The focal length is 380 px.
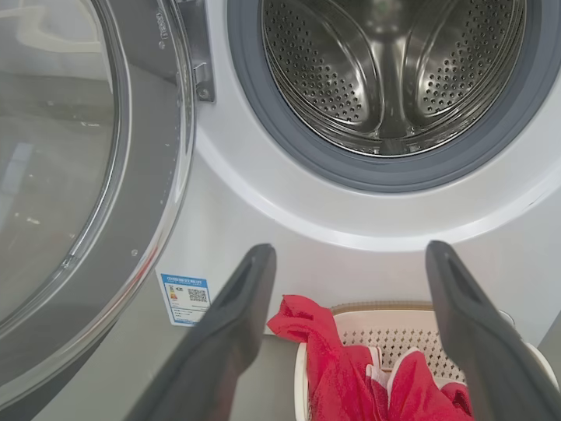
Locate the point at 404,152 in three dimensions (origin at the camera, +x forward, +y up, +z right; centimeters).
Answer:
(45.6, 7.3, 15.6)

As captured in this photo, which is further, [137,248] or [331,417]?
[331,417]

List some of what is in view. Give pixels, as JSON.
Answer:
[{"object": "drum", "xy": [388, 36]}]

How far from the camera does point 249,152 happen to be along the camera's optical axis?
18.54 inches

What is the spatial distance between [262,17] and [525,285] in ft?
1.511

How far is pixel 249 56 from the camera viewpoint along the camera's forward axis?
1.364 ft

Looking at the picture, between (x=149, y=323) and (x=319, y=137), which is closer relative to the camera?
(x=319, y=137)

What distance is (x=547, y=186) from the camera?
0.393m

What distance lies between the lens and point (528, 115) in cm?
37.2

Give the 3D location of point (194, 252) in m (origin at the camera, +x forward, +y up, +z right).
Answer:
(0.541, -0.057, -0.114)

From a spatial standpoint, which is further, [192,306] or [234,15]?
[192,306]

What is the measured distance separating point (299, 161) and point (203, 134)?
0.381 feet

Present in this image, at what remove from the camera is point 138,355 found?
0.617 metres

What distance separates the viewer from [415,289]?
1.699 feet

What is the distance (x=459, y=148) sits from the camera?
1.406 ft

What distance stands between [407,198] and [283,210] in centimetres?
16.5

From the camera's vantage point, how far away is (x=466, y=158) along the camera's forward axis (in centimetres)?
42.6

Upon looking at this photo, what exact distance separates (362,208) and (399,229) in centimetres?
6.0
